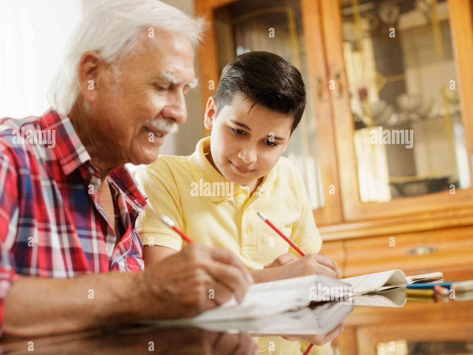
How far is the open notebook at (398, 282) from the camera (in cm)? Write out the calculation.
Opposite edges: (351, 286), (440, 272)
Physical size ≈ 16.9 cm
Apparent size = √((440 − 351)² + (286 − 272)²) = 90 px
Focal length ≈ 510 px
Depth = focal length × physical size / apparent size = 510 × 16.9 / 90 = 95.8 cm
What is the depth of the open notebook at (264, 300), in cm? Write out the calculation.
Opposite edges: (151, 322), (350, 291)
Physical size ≈ 27.6 cm
Apparent size = √((350 − 151)² + (322 − 291)²) = 201 px
Depth = focal length × physical size / apparent size = 510 × 27.6 / 201 = 70.0 cm
